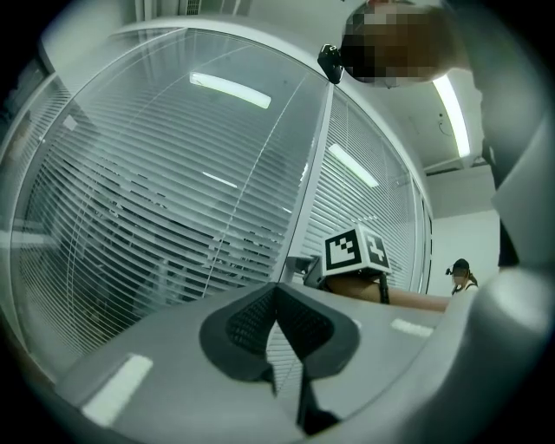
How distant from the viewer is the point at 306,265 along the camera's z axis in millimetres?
238

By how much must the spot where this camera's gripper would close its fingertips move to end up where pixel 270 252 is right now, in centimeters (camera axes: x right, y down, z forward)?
(-2.6, 2.8, 21.4)

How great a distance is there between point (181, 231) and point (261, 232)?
18.6 centimetres

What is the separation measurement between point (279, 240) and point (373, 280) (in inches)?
8.93

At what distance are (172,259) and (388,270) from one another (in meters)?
0.401

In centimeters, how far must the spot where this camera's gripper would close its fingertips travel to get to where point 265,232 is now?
22.0

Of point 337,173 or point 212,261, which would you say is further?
point 337,173

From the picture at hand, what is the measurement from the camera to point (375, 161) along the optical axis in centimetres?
57.6

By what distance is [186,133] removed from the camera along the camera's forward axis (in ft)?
0.867

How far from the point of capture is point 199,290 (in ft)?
0.824

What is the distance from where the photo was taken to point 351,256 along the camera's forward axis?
0.507 feet

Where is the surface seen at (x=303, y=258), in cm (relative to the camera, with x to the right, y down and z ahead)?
(5.1, 7.6, 25.0)

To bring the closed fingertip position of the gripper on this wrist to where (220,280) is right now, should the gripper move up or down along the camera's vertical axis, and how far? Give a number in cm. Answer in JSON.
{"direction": "down", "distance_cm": 8.5}

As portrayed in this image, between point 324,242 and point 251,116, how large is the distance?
0.417 metres

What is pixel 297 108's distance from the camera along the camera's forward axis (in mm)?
416

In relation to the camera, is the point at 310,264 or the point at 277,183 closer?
the point at 310,264

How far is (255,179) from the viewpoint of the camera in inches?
12.96

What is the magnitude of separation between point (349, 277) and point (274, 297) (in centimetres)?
13.2

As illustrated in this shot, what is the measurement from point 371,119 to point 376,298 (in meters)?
1.055

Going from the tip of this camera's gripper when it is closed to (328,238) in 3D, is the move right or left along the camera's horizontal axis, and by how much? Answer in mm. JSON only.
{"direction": "right", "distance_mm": 72}

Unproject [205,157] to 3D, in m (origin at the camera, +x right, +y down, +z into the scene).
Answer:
(-0.180, -0.159, 0.285)

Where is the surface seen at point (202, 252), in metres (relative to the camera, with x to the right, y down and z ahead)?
(-0.170, 0.072, 0.266)

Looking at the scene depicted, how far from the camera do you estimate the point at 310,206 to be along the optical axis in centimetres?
36.6

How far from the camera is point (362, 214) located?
475 mm

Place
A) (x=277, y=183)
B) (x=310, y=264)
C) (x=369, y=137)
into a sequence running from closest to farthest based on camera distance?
1. (x=310, y=264)
2. (x=277, y=183)
3. (x=369, y=137)

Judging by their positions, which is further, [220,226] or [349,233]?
[220,226]

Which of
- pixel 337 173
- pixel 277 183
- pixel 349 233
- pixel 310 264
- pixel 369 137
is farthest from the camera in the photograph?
pixel 369 137
